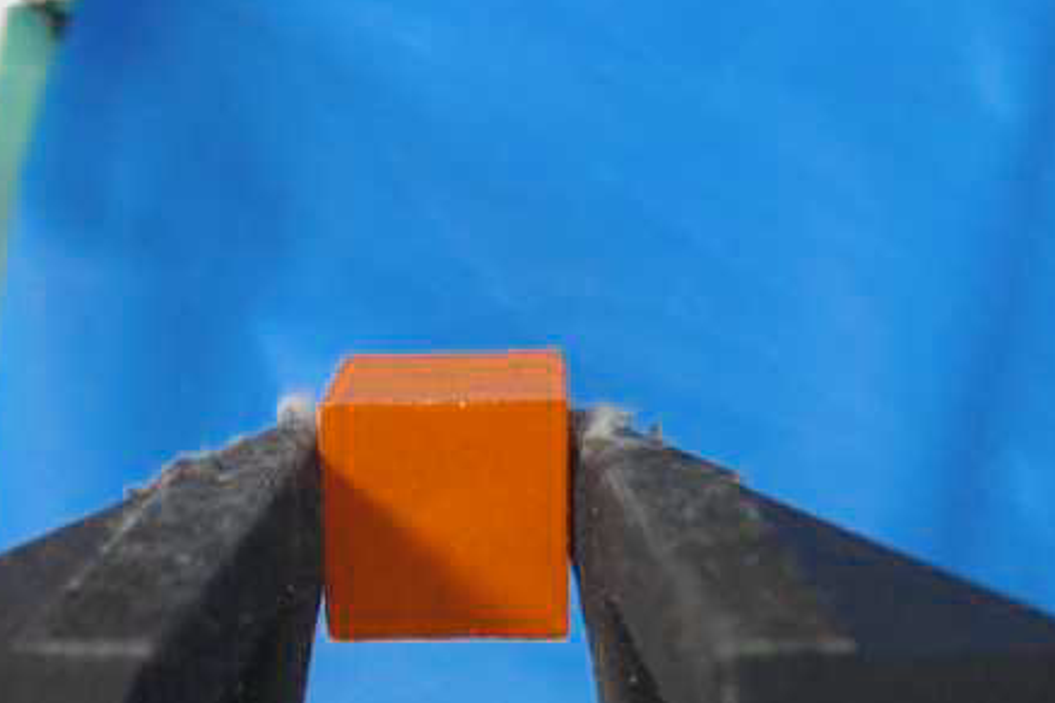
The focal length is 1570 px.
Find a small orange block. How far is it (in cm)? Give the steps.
Location: (439, 446)
Opposite edges: (443, 358), (446, 637)
Size in pixels = sqrt((446 - 443)^2 + (637 - 358)^2) = 279 px
Physical size: about 2.9 cm
Depth = focal length * physical size / size in pixels = 1570 * 2.9 / 279 = 16.3 cm
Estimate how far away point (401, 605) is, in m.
0.157
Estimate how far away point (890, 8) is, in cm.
35.9
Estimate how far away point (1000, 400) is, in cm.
36.4
